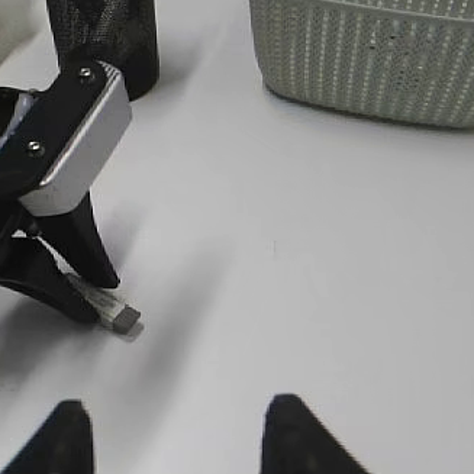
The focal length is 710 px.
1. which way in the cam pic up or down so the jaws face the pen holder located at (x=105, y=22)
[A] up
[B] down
[A]
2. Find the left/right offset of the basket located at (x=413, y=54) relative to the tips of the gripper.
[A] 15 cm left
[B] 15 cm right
[B]
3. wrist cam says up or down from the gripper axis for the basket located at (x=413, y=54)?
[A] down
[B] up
[B]
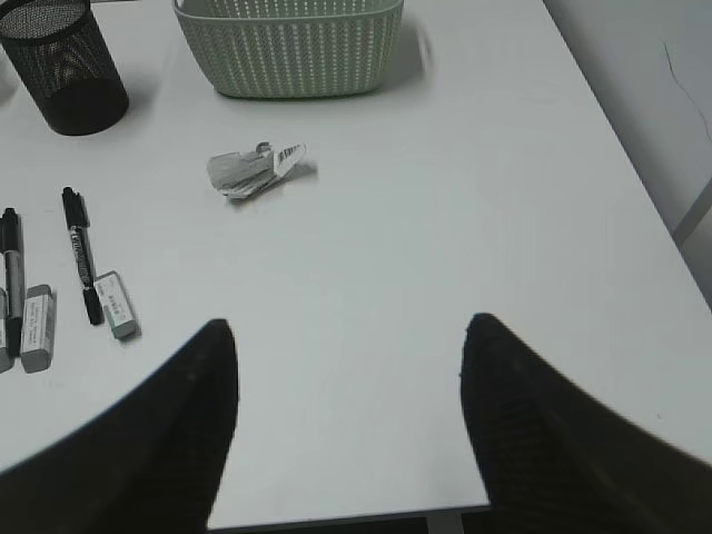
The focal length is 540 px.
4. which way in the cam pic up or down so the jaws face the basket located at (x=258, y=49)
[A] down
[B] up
[B]
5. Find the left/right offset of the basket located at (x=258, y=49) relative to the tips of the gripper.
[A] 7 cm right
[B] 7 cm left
[B]
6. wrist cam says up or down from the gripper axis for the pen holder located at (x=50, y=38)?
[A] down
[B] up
[B]
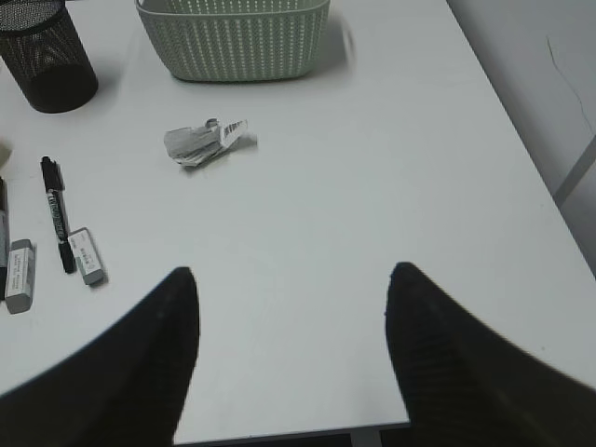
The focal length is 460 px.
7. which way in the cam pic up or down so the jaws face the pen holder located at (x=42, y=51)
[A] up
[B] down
[A]
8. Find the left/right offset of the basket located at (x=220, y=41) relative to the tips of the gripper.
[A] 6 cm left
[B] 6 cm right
[A]
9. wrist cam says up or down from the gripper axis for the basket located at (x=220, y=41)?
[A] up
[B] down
[A]
